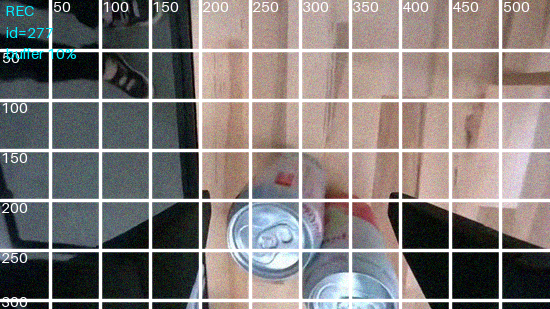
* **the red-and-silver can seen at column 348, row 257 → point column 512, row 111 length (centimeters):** 19.8
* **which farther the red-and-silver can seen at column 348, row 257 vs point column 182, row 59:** point column 182, row 59
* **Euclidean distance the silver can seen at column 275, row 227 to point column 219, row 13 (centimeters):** 20.9
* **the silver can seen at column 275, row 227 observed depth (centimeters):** 17.3
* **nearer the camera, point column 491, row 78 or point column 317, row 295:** point column 317, row 295
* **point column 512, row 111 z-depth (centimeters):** 23.9
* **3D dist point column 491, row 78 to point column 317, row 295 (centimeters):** 23.0
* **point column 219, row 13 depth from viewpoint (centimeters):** 26.3
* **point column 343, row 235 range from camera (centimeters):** 20.3
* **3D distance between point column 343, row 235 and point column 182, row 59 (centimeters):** 22.5
